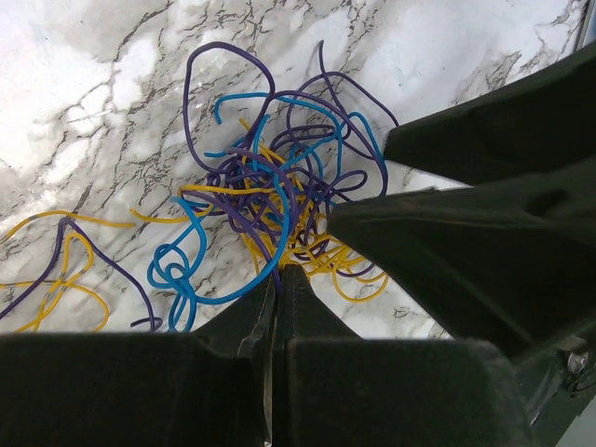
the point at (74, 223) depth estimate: 16.0 centimeters
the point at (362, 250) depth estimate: 14.2 centimeters
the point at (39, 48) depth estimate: 14.5 centimeters
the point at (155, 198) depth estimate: 17.3 centimeters
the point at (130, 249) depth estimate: 17.1 centimeters
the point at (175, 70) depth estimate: 16.7 centimeters
